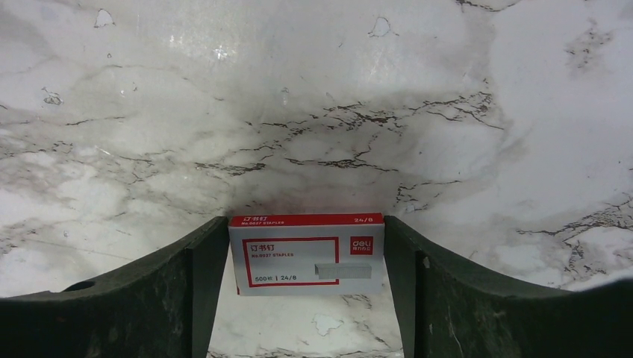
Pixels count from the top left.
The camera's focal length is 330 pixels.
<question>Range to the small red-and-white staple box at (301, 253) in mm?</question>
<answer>I'd say 143 millimetres.</answer>
